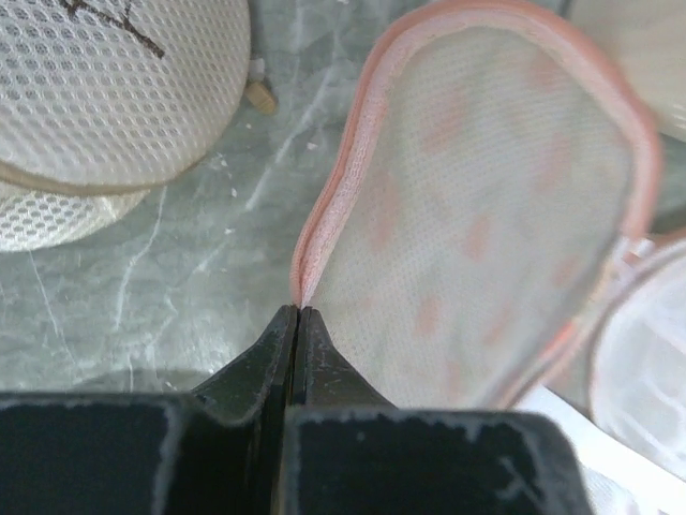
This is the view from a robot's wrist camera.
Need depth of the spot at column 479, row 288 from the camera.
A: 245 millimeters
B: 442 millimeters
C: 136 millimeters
A: 245 millimeters
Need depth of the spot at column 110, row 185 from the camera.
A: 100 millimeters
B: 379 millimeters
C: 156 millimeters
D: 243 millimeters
C: 156 millimeters
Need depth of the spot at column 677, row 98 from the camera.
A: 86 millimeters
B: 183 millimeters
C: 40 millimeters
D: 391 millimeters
B: 183 millimeters
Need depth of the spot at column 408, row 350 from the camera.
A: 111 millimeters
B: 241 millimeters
B: 241 millimeters
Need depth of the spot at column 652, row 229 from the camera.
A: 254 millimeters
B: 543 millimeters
A: 254 millimeters
